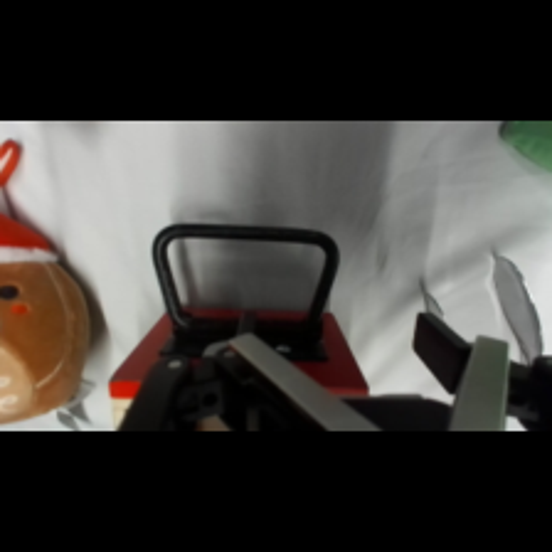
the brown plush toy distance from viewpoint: 7.0 inches
